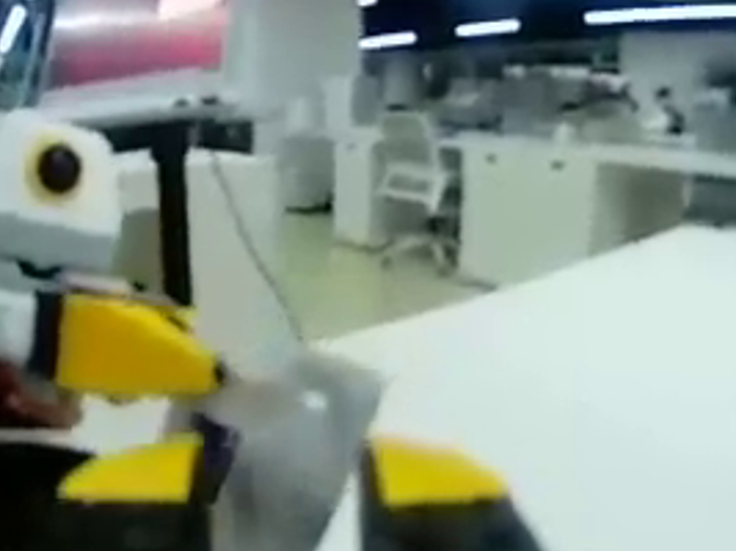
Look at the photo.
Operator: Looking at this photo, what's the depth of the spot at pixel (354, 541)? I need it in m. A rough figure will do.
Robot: Estimated at 0.24 m.
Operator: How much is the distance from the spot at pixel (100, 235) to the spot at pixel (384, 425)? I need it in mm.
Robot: 192 mm
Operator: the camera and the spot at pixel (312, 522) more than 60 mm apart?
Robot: yep
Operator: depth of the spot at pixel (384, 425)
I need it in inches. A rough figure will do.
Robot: The depth is 13 in.
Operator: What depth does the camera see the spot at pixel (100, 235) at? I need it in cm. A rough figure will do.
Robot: Maybe 24 cm.
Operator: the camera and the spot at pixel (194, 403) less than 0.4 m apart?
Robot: yep
